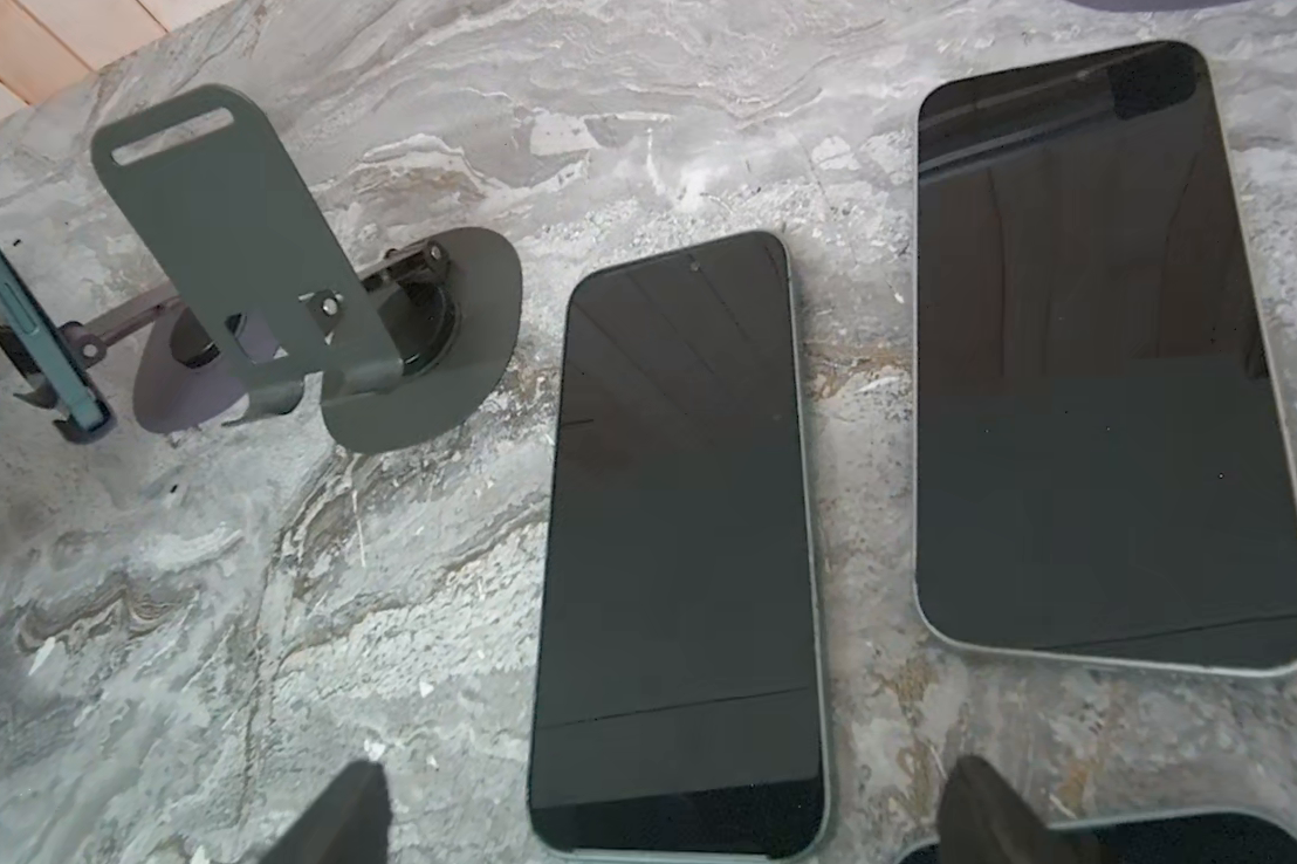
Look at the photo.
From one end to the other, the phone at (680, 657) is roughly 14.4 cm.
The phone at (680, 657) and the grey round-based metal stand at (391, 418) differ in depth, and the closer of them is the phone.
